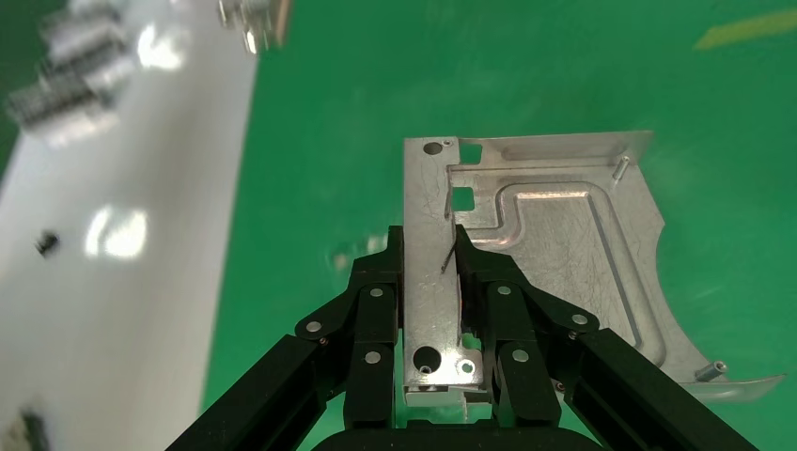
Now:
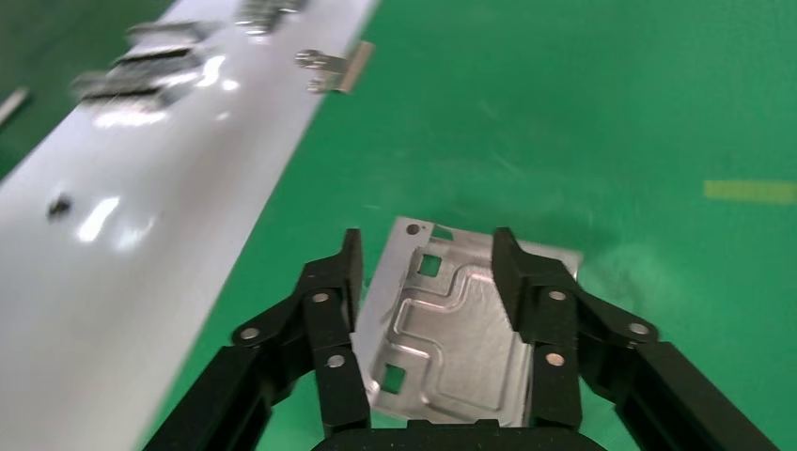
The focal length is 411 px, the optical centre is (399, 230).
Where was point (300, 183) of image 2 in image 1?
[269, 159]
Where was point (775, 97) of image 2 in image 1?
out of view
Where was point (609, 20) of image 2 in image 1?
out of view
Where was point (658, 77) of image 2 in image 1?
out of view
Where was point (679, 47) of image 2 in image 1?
out of view
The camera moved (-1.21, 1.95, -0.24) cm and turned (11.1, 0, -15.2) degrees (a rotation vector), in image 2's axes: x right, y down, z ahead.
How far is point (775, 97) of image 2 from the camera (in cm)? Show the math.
In image 1: out of view, so can't triangulate
Depth by eye ≈ 30.5 cm
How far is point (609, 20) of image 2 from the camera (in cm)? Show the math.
In image 1: out of view, so can't triangulate
Depth by eye ≈ 37.5 cm
